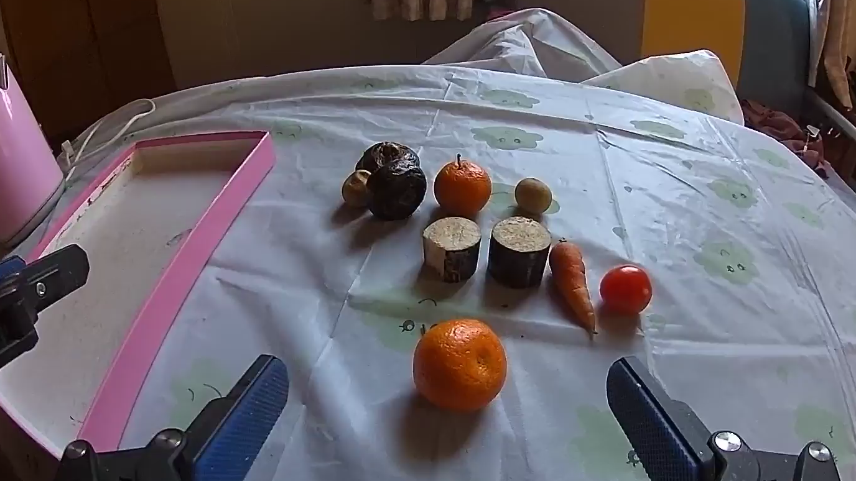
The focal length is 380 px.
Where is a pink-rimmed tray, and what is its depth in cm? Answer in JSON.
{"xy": [157, 211], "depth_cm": 26.2}
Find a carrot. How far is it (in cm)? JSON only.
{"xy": [565, 256], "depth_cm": 21.1}
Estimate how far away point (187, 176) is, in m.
0.299
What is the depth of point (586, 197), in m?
0.285
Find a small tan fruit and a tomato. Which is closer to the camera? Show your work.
Small tan fruit: at (534, 197), depth ≈ 25.8 cm
Tomato: at (624, 289), depth ≈ 19.3 cm
Depths: 19.3 < 25.8
Answer: tomato
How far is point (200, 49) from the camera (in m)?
1.249
